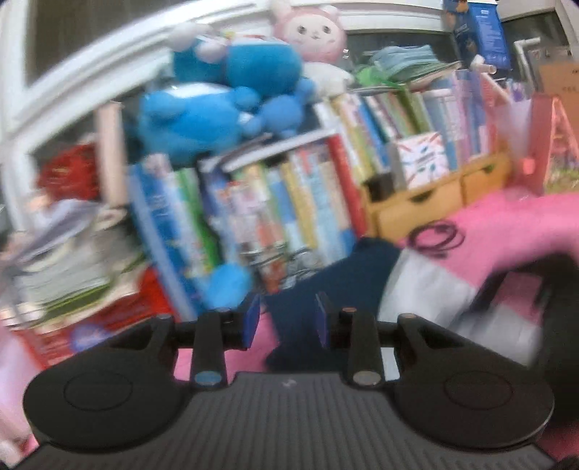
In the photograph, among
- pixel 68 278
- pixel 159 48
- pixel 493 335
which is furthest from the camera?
pixel 159 48

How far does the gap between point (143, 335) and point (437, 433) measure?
3.54 inches

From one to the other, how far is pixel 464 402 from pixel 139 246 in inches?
16.75

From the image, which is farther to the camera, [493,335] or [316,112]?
[316,112]

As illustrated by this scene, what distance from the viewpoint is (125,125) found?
32.6 centimetres

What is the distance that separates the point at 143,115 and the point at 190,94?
83mm

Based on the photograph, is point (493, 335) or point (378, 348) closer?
point (378, 348)

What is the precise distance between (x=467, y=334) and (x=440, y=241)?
0.922ft

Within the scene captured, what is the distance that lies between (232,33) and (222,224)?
1.129 feet

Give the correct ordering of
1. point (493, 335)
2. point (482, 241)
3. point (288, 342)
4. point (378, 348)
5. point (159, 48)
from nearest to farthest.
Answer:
point (378, 348)
point (493, 335)
point (288, 342)
point (482, 241)
point (159, 48)

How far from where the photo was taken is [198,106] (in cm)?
35.9

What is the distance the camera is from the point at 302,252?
0.461 meters

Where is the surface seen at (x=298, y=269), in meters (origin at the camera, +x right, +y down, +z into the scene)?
(0.016, 0.059, 0.450)

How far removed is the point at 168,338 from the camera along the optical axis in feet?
0.255

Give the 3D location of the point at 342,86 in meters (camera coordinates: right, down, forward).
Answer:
(0.109, -0.297, 0.478)

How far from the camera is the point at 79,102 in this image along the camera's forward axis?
43.0cm

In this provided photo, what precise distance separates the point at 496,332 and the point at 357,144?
1.392 feet

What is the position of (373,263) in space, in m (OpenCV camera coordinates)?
(0.090, 0.030, 0.276)

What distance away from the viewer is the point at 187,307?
39.9cm

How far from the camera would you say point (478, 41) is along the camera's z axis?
1.436 feet

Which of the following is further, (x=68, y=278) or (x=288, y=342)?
(x=68, y=278)

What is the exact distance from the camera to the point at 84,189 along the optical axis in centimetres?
32.9

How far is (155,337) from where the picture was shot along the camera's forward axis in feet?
0.244
